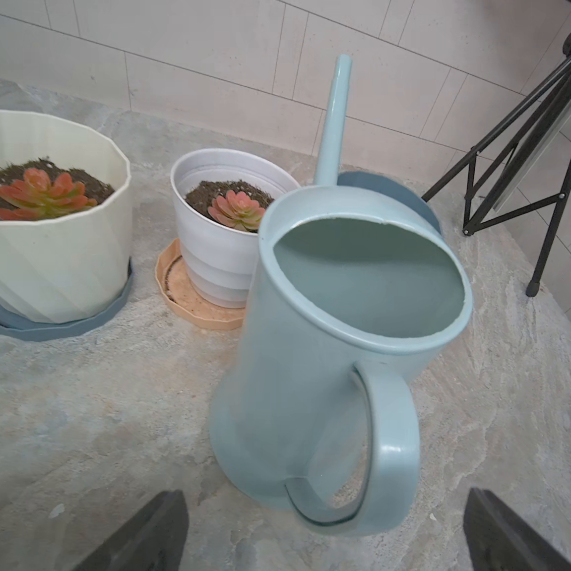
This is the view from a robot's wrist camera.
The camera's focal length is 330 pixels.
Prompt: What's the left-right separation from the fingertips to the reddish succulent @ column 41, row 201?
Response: 21.8 cm to the left

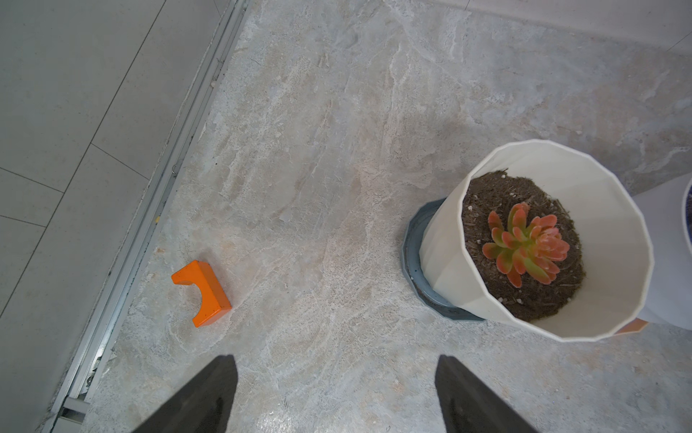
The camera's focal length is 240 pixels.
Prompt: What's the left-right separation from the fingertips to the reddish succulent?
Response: 15.1 cm to the right

